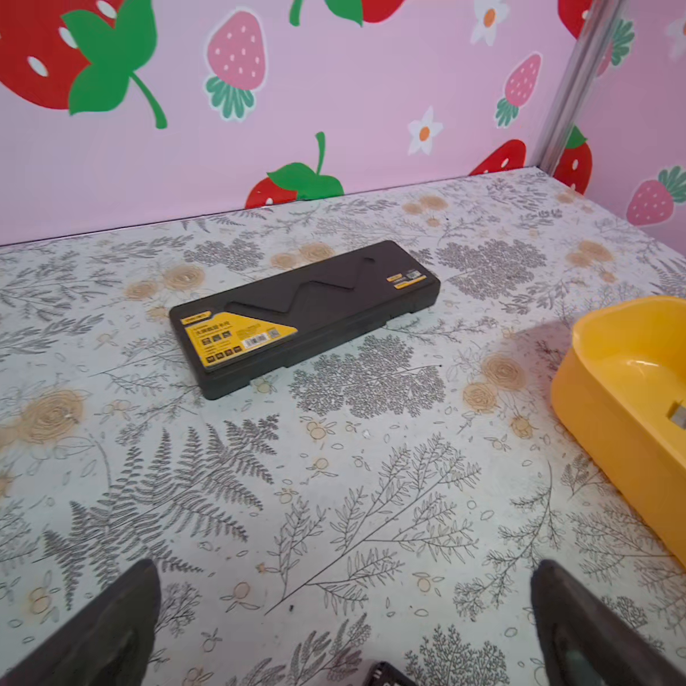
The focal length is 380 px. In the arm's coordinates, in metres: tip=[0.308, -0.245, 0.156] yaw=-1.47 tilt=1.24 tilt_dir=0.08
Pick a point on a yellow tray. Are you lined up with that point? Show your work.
Yellow tray: at (656, 354)
Spot straight below the gripper: (323, 679)
Offset right in the picture ≈ 0.301 m
Offset up in the picture ≈ 0.223 m
Picture right, in the arm's axes = (cos(yaw), sin(yaw)) = (cos(-1.47), sin(-1.47)) = (0.101, -0.995)
Picture up, in the arm's axes = (-sin(yaw), cos(yaw)) = (0.995, 0.101)
Move = offset right × picture right + offset up × picture up = 0.301 × (0.101, -0.995) + 0.223 × (0.995, 0.101) = (0.252, -0.277) m
Goal = tip + move = (0.308, -0.245) + (0.252, -0.277) = (0.560, -0.522) m
Distance to move = √(0.252² + (-0.277)²) = 0.374 m
Lined up (within 0.02 m)? 0.374 ≥ 0.02, so no
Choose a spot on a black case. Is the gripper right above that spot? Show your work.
Black case: at (335, 299)
Spot straight below the gripper: (323, 679)
Offset right in the picture ≈ 0.000 m
Offset up in the picture ≈ 0.258 m
Picture right, in the arm's axes = (cos(yaw), sin(yaw)) = (cos(-1.47), sin(-1.47)) = (0.101, -0.995)
Picture up, in the arm's axes = (-sin(yaw), cos(yaw)) = (0.995, 0.101)
Move = offset right × picture right + offset up × picture up = 0.000 × (0.101, -0.995) + 0.258 × (0.995, 0.101) = (0.257, 0.026) m
Goal = tip + move = (0.308, -0.245) + (0.257, 0.026) = (0.565, -0.219) m
Distance to move = √(0.257² + 0.026²) = 0.258 m
Lined up (within 0.02 m)? 0.258 ≥ 0.02, so no
